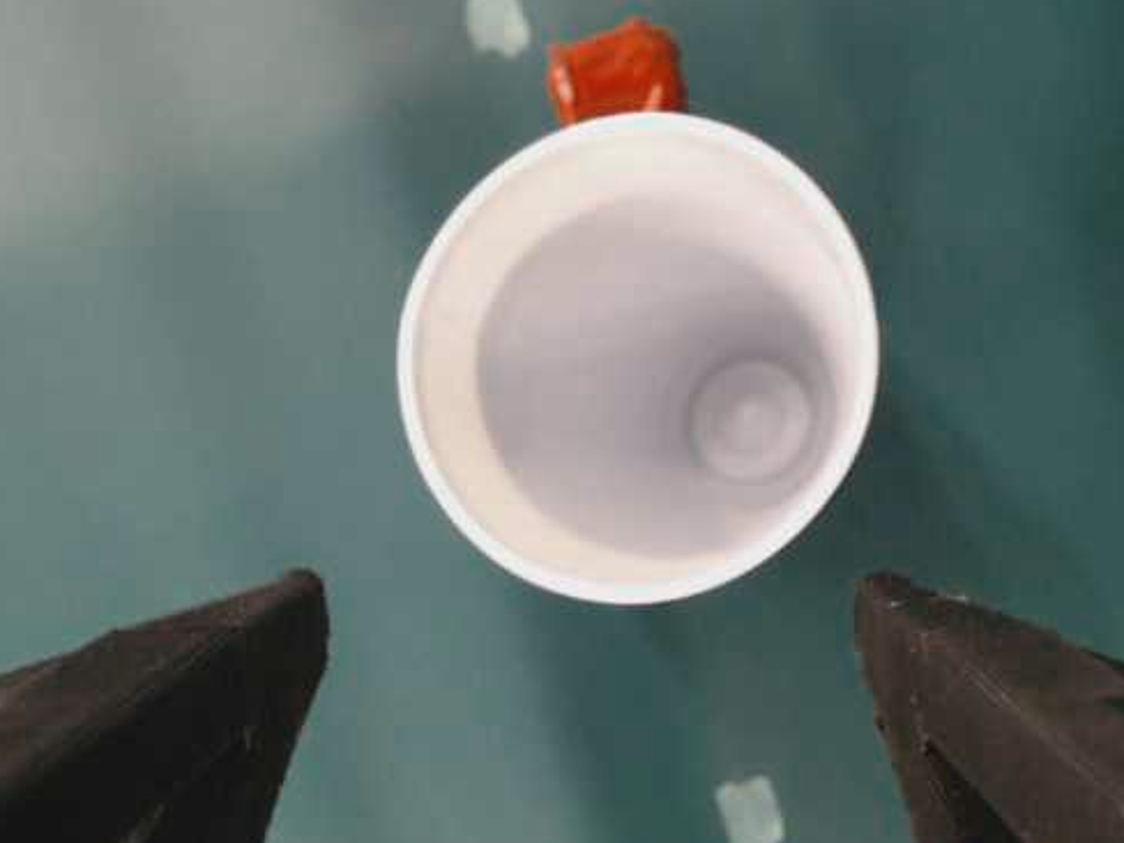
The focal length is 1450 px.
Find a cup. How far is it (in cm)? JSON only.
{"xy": [639, 358], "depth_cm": 28.7}
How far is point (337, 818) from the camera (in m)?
0.330
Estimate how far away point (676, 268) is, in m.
0.267
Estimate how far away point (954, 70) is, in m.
0.306
